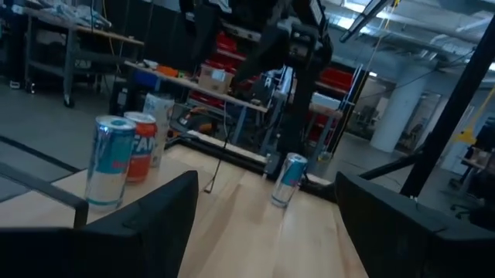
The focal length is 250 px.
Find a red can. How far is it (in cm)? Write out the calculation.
Pixel: (143, 144)
Endpoints: (140, 112), (142, 180)
Apparent size = √((142 − 140)² + (180 − 112)²) = 68 px
Physical size ≈ 12.6 cm
Distance from the camera = focal length × physical size ÷ apparent size = 250 × 12.6 ÷ 68 = 46.3 cm
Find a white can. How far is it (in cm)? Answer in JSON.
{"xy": [158, 103], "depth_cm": 49.5}
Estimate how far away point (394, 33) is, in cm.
473.2
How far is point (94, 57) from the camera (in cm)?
372.6
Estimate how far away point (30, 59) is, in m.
3.426
